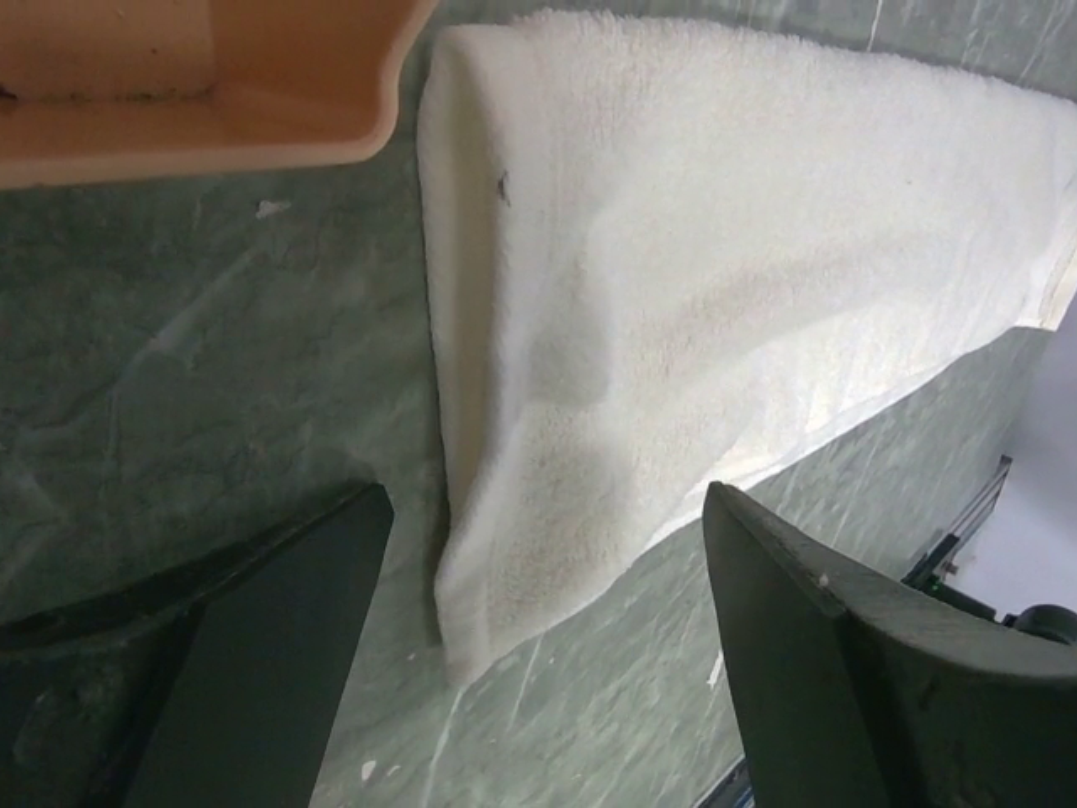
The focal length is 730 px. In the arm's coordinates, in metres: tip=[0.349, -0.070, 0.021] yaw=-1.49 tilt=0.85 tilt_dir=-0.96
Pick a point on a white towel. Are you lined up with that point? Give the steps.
White towel: pixel (749, 217)
Where the gripper would land, going straight down: (492, 469)
Error right in the image ≈ 0.098 m
Error up in the image ≈ 0.037 m
Image right, in the arm's axes = (cos(yaw), sin(yaw)) = (cos(-1.49), sin(-1.49)) = (0.081, -0.997)
Image up, in the arm's axes = (-sin(yaw), cos(yaw)) = (0.997, 0.081)
Move = error right × image right + error up × image up = 0.098 × (0.081, -0.997) + 0.037 × (0.997, 0.081) = (0.045, -0.095) m
Target = tip + move = (0.349, -0.070) + (0.045, -0.095) = (0.394, -0.165) m
Distance to move = √(0.045² + (-0.095)²) = 0.105 m
Lined up (within 0.02 m)? 0.105 ≥ 0.02, so no
